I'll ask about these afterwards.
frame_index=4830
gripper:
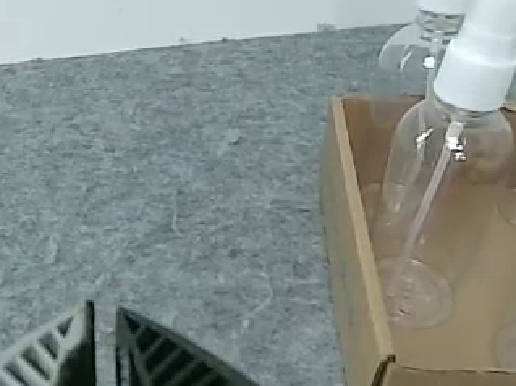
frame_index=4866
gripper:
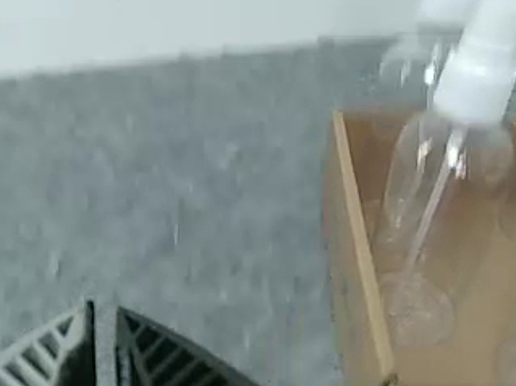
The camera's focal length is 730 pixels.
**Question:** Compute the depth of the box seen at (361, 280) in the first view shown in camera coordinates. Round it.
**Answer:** 0.26 meters

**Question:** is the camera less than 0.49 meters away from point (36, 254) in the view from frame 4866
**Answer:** Yes

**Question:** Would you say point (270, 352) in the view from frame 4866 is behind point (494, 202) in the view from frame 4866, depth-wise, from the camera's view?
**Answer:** No

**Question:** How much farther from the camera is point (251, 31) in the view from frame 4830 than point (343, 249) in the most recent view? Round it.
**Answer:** 0.19 meters

